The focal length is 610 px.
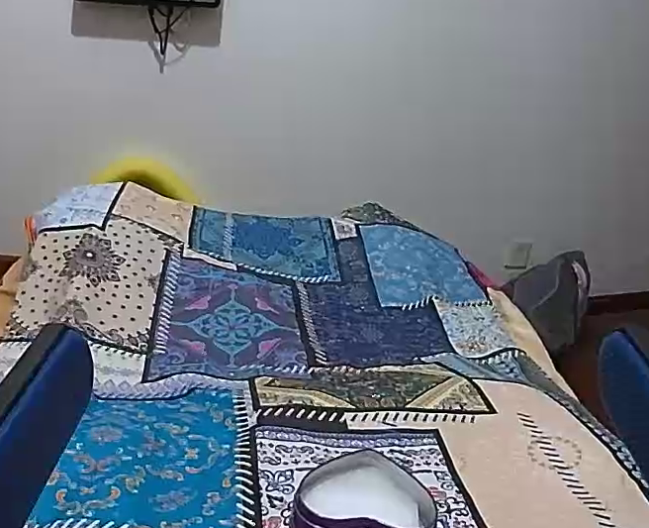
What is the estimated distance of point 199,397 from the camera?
1.994 ft

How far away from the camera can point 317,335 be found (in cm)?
83.0

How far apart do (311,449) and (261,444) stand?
42 millimetres

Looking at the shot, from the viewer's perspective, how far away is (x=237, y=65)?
61.93 inches

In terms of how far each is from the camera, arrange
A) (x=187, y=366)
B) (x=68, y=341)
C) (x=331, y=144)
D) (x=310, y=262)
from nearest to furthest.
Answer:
(x=68, y=341) → (x=187, y=366) → (x=310, y=262) → (x=331, y=144)

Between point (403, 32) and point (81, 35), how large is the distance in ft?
2.953

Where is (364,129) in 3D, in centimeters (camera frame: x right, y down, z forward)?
(11.5, -38.4, 171.1)

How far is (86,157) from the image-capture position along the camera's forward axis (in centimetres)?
158.6

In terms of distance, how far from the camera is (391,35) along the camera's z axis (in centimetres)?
161.7

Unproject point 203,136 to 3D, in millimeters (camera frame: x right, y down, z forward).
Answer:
(-336, -345, 1629)

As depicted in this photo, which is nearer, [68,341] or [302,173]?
[68,341]

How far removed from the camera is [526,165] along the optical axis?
1862mm

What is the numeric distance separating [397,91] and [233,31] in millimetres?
497

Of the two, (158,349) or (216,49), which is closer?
(158,349)

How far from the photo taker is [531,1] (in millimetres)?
1652

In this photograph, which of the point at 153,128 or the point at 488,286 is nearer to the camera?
the point at 488,286

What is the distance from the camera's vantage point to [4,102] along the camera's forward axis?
1.479 metres

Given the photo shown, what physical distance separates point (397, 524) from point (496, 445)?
0.184m

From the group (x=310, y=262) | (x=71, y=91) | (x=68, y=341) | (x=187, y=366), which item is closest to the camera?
(x=68, y=341)

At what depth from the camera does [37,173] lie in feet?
5.165

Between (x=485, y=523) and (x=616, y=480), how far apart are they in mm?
144

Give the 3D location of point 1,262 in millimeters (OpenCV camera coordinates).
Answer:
(-595, 17, 1016)

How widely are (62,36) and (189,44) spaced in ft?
1.166
